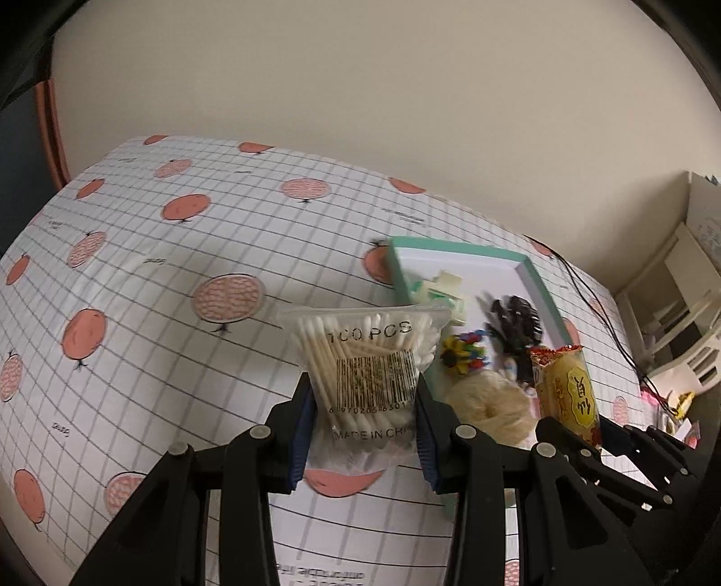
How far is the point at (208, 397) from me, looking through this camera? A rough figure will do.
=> Roughly 0.19 m
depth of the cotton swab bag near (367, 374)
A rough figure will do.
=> Roughly 0.11 m
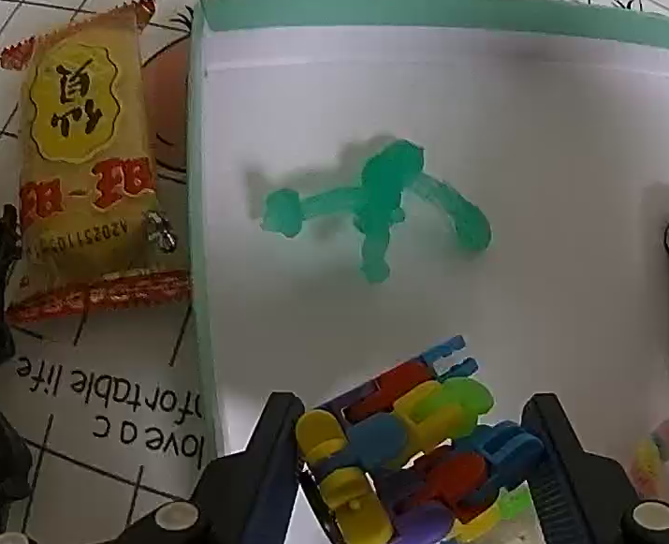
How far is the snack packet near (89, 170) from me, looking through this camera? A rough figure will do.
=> Roughly 0.14 m
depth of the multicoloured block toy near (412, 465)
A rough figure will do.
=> Roughly 0.10 m
